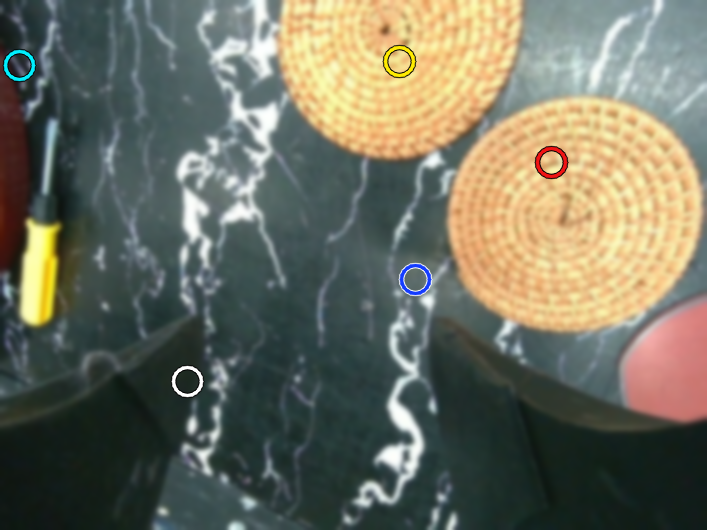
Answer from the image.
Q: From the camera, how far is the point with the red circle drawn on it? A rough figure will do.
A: 20 centimetres
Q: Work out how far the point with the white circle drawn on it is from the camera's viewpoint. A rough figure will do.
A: 13 centimetres
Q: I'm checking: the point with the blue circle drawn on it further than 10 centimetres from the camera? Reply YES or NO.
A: YES
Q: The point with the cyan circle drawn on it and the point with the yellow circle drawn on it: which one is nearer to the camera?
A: The point with the yellow circle drawn on it
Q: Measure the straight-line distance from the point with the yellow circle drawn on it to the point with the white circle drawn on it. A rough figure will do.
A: 16 centimetres
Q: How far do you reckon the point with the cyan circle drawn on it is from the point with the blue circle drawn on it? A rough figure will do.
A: 28 centimetres
